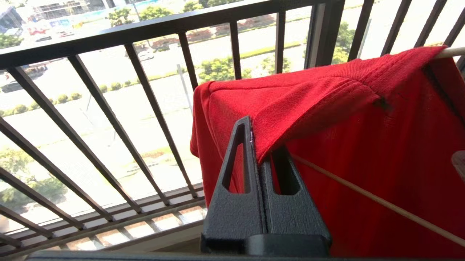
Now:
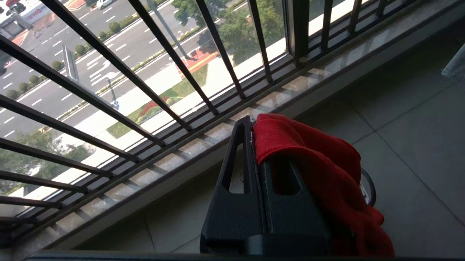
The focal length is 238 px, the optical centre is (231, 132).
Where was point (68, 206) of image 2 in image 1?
[56, 238]
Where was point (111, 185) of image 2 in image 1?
[106, 228]
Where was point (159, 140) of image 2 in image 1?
[165, 197]
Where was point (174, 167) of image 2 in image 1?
[169, 226]
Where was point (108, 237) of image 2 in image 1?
out of view
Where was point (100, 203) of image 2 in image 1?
[87, 243]
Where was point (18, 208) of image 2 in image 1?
[10, 226]
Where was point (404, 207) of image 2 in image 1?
out of view
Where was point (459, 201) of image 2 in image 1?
out of view
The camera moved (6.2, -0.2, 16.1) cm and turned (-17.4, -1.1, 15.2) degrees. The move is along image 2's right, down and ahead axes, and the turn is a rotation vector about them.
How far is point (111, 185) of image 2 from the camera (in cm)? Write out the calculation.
In image 1: (106, 228)
Lens distortion: small
Without the rotation = (106, 228) rotated by (17.4, 1.1, -15.2) degrees = (140, 177)
Disparity in x = 140 − 111 = 29 px
Pixels from centre = 140 − 231 = -91 px
Depth = (focal length × move right − pixels from centre × move ahead) / disparity = (238 × 6.2 − (-91) × 16.1) / 29 = (1475.6 − (-1465.1)) / 29 = 2940.7 / 29 = 101.4 cm
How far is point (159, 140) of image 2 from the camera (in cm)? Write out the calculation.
In image 1: (165, 197)
Lens distortion: small
Without the rotation = (165, 197) rotated by (17.4, 1.1, -15.2) degrees = (182, 137)
Disparity in x = 182 − 159 = 23 px
Pixels from centre = 182 − 231 = -49 px
Depth = (focal length × move right − pixels from centre × move ahead) / disparity = (238 × 6.2 − (-49) × 16.1) / 23 = (1475.6 − (-788.9)) / 23 = 2264.5 / 23 = 98.5 cm
